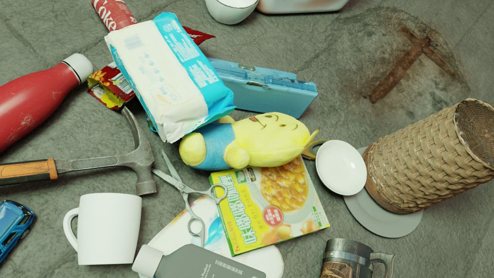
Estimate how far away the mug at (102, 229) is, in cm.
48.5
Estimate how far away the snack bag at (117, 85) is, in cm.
60.6
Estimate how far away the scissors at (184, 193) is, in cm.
54.6
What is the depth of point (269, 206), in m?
0.559
